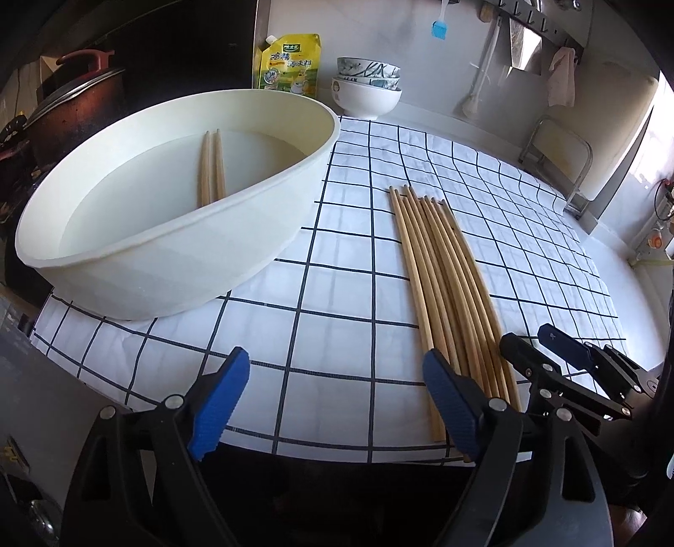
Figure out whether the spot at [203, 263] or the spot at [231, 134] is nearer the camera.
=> spot at [203, 263]
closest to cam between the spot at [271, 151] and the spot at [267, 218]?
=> spot at [267, 218]
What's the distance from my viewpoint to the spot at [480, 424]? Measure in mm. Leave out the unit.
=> 62
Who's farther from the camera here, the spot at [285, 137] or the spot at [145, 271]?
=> spot at [285, 137]
